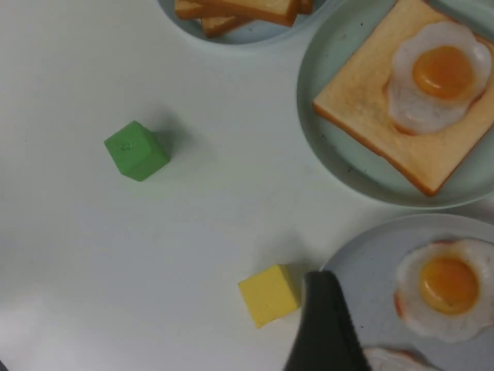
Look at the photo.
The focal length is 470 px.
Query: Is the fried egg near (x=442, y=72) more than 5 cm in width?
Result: yes
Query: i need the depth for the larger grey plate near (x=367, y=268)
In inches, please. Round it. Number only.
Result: 14
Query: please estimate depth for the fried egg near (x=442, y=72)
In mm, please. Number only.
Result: 336
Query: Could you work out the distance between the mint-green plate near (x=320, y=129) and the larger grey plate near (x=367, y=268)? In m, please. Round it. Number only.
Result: 0.12
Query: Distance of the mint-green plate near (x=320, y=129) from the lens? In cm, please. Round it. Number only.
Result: 38
